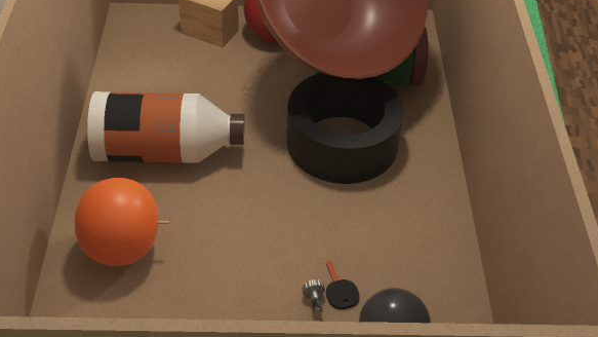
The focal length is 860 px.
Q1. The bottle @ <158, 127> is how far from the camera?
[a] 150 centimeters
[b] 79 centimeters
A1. b

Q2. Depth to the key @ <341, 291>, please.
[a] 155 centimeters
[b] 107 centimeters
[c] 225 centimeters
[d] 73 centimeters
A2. d

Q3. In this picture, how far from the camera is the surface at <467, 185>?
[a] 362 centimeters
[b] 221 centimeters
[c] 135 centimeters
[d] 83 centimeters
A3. d

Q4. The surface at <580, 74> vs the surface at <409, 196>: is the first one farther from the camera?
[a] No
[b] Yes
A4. b

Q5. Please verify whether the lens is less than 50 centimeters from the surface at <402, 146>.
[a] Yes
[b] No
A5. b

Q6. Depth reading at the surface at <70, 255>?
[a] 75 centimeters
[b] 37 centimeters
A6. a

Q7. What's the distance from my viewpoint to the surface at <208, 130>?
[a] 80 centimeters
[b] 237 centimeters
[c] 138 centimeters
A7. a

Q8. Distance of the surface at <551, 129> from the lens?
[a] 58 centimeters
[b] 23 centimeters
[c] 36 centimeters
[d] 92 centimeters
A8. a

